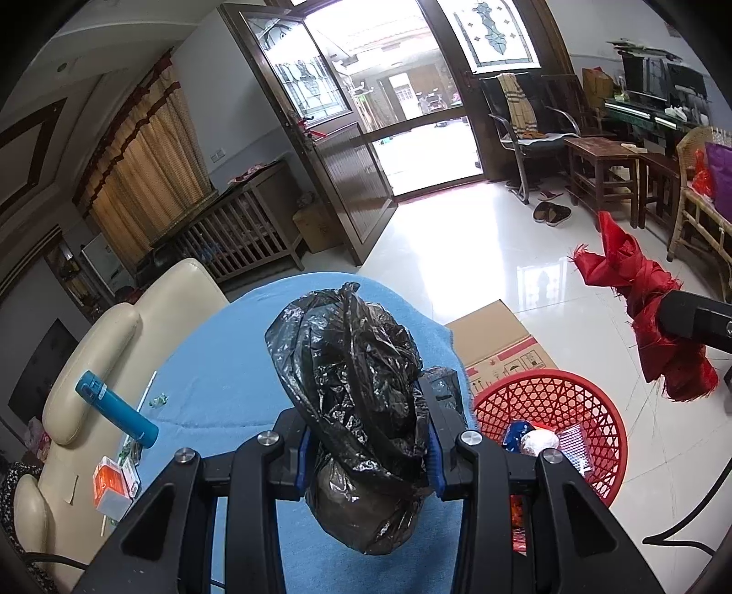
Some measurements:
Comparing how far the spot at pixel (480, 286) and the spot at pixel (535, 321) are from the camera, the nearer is the spot at pixel (535, 321).
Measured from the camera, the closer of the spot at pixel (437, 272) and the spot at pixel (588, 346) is the spot at pixel (588, 346).
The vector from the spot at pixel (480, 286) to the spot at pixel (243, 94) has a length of 2.5 metres.
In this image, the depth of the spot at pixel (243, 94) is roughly 1.8 metres.
